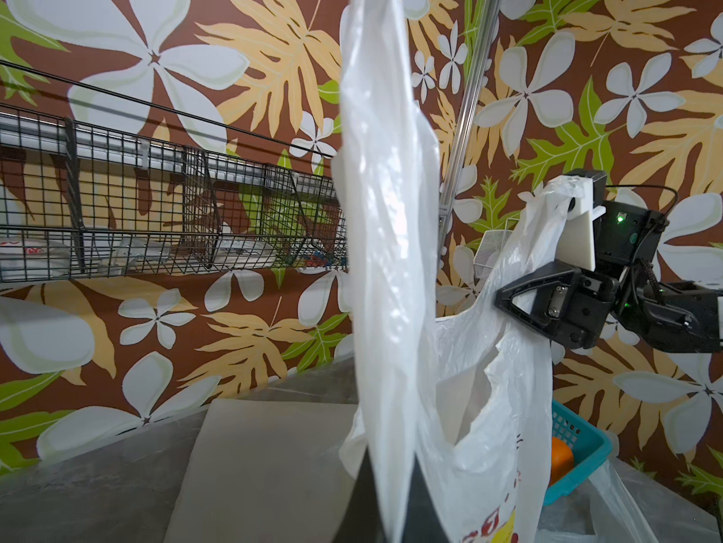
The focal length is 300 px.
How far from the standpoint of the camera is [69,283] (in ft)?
1.364

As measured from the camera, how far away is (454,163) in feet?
2.908

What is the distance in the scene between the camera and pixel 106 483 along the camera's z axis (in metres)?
0.418

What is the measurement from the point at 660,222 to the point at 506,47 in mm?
726

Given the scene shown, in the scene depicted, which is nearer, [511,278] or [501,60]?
[511,278]

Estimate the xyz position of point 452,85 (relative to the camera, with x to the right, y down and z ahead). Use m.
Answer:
(0.248, -0.469, 0.797)

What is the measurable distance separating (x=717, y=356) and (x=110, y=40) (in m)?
1.039

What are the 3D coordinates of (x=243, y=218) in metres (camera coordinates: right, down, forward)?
(-0.196, -0.083, 0.532)

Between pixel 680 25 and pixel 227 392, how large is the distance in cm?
109.6

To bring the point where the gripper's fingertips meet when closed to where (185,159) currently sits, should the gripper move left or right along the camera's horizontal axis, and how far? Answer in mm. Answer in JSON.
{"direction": "left", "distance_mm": 238}

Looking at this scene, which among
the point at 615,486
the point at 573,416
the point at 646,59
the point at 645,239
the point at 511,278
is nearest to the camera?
the point at 511,278

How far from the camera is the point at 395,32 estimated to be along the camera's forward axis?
68 millimetres

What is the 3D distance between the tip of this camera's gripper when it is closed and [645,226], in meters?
0.344

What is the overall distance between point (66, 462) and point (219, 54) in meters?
0.550

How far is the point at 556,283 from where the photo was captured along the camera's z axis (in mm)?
243

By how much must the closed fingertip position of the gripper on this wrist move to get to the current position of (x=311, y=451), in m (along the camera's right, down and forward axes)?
(-0.084, 0.211, 0.386)

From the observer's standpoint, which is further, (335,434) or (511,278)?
(335,434)

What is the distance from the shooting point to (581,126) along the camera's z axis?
2.144 feet

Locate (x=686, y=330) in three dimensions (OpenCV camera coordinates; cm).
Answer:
(31.7, 5.4, 26.8)

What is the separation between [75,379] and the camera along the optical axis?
0.453 m

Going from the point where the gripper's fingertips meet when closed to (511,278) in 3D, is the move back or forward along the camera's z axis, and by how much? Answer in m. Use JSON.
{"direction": "forward", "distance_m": 0.154}

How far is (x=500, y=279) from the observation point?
0.249 metres

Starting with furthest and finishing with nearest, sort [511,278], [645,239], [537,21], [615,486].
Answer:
[537,21] > [615,486] > [645,239] > [511,278]

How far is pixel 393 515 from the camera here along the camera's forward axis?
61mm

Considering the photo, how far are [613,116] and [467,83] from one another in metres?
0.381

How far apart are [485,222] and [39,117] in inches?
33.37
